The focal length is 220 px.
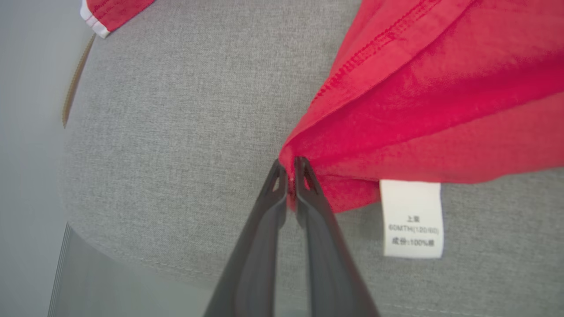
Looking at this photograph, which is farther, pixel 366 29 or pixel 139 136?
pixel 139 136

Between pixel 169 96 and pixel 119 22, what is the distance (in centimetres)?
9.5

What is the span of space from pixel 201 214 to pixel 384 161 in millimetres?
109

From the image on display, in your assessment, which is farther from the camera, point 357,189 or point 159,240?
point 159,240

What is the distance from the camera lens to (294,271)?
12.9 cm

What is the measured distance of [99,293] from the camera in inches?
17.87

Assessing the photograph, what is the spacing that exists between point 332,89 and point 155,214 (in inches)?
5.25

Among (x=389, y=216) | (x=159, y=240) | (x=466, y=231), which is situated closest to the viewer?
(x=389, y=216)

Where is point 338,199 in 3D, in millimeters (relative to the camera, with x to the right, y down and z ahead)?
(29, 24, 108)

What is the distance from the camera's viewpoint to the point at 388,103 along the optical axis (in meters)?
0.102

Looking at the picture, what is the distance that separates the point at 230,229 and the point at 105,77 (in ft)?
0.512

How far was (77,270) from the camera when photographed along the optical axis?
462mm

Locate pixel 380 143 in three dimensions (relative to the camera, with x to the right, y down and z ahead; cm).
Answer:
(4.7, -0.4, 10.3)

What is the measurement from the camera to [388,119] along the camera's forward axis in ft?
0.339

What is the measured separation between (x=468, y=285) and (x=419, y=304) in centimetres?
2.8

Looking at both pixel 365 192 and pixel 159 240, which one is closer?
pixel 365 192

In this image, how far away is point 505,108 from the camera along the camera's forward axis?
3.70 inches

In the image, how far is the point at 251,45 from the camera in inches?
5.54

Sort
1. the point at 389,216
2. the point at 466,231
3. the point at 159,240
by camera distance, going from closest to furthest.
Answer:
the point at 389,216
the point at 466,231
the point at 159,240

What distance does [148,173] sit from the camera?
0.142m

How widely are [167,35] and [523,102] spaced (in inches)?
8.52

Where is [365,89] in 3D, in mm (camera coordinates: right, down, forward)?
(37, -28, 96)

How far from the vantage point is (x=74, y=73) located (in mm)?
440
